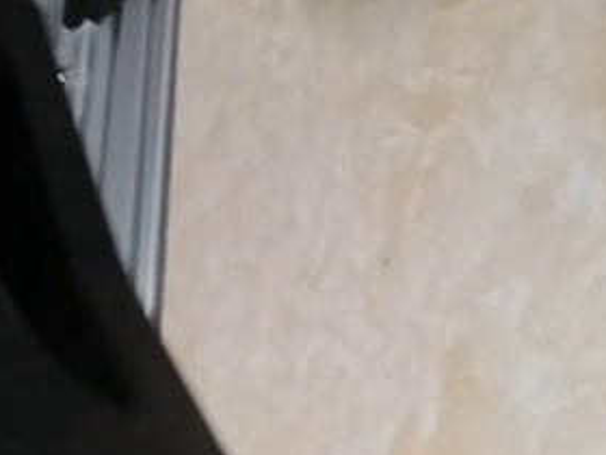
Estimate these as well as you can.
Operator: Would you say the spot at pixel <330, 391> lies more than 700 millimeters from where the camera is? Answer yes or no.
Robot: no
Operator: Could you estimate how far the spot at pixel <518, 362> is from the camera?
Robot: It's roughly 248 millimeters from the lens.
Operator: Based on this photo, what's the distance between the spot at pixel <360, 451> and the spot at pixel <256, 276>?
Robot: Looks like 78 millimeters.
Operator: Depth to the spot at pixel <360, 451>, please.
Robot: Roughly 279 millimeters.
